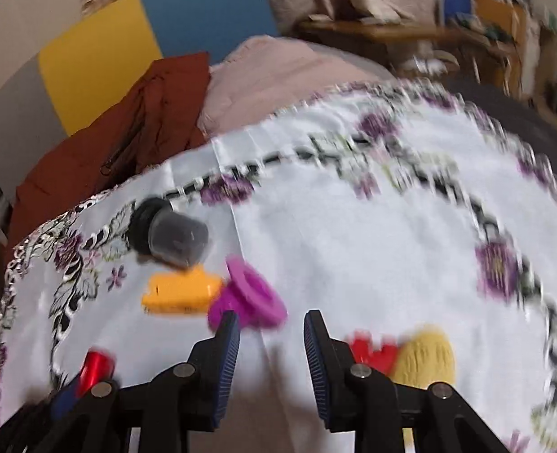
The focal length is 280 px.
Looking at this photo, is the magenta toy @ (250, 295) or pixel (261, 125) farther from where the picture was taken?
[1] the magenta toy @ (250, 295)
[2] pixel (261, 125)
[2]
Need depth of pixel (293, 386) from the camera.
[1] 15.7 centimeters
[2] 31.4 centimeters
[1]
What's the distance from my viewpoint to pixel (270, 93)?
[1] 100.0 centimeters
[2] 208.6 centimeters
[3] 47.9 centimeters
[3]
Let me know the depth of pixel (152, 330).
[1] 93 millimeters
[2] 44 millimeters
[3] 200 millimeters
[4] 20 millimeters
[3]
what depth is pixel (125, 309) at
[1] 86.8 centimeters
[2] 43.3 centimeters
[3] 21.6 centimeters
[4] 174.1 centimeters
[3]
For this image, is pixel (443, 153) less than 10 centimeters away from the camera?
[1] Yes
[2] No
[2]
